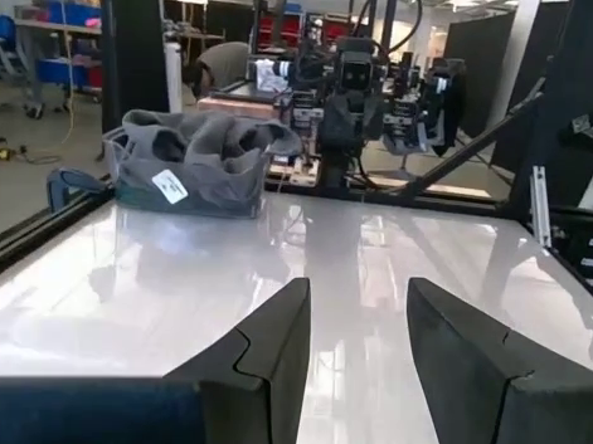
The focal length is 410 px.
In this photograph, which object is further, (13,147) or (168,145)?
(13,147)

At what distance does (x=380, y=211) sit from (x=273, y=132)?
25.3 centimetres

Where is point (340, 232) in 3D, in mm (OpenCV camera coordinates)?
(72, 16, 656)

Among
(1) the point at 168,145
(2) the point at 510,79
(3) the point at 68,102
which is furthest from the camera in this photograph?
(3) the point at 68,102

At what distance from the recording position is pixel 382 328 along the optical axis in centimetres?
43.4

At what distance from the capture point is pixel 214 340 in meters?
0.405

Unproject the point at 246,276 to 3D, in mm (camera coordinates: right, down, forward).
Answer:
(-62, 68, 517)

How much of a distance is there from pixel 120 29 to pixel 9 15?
2.045 m

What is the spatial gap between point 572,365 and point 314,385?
1.060 feet

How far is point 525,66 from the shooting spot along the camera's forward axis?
123.06 inches

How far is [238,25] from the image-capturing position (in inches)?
183.93

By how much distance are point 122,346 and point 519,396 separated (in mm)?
397

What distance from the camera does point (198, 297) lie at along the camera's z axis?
0.468 m

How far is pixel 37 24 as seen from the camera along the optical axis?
4413 millimetres

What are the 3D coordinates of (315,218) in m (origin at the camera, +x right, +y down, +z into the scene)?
(0.034, -0.006, 0.698)

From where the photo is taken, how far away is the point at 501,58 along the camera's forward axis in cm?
326.6

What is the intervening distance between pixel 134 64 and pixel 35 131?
153.0 centimetres

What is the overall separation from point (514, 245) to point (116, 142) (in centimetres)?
65.0

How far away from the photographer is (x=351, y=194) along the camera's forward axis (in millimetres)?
782

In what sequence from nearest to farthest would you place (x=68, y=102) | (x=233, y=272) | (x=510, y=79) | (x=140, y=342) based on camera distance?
1. (x=140, y=342)
2. (x=233, y=272)
3. (x=510, y=79)
4. (x=68, y=102)

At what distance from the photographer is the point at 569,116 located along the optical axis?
67.6 centimetres

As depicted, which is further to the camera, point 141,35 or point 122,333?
point 141,35
